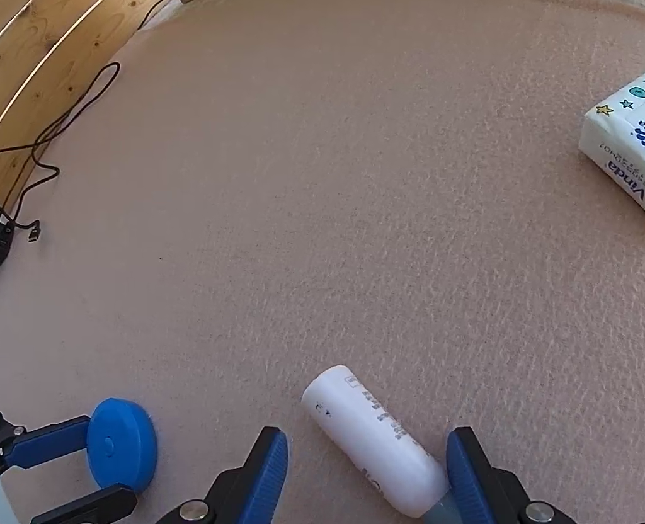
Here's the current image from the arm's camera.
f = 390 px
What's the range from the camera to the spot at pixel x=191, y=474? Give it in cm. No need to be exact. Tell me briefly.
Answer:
The camera is separated from the spot at pixel x=191, y=474 by 15 cm.
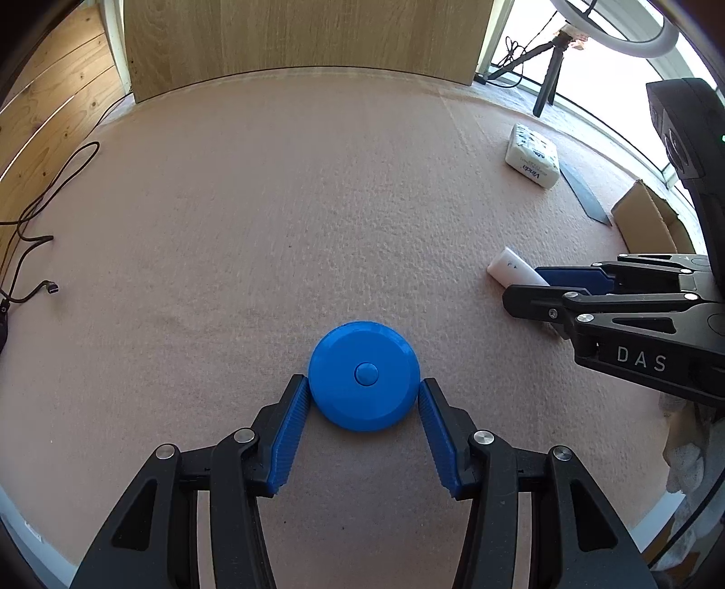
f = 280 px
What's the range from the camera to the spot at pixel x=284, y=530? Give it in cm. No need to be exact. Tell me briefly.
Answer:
The camera is separated from the spot at pixel x=284, y=530 by 10 cm.
